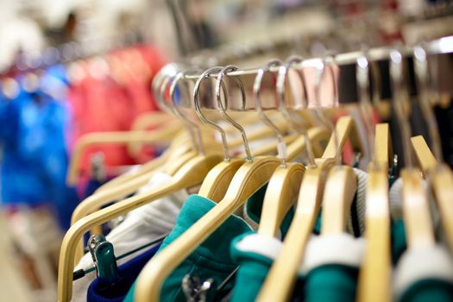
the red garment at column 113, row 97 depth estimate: 145 cm.
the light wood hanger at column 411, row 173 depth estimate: 53 cm.
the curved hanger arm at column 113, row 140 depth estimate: 101 cm.
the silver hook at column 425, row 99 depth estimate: 51 cm.
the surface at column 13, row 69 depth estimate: 152 cm.
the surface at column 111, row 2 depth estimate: 190 cm.
